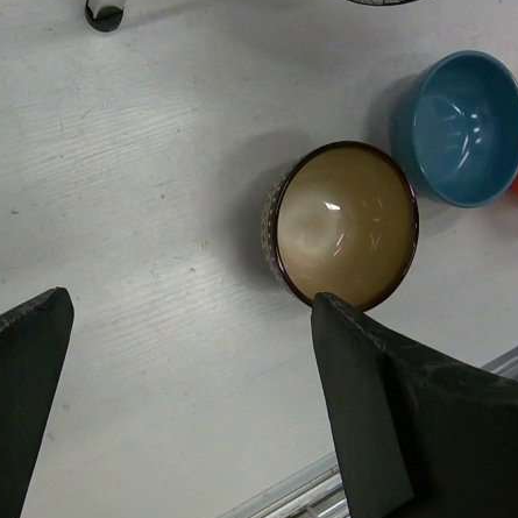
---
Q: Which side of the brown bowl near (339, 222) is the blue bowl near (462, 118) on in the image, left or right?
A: right
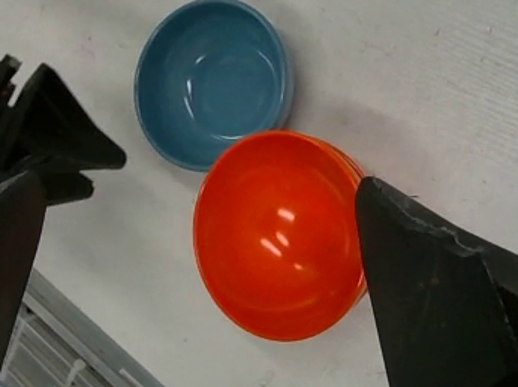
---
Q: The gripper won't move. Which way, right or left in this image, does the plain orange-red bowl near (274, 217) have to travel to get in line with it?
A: left
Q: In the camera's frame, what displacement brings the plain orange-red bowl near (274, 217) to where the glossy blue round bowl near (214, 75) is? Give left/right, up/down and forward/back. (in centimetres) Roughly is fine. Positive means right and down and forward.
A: [-4, -9, 9]
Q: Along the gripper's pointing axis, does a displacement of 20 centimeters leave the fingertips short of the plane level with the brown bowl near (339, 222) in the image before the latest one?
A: No
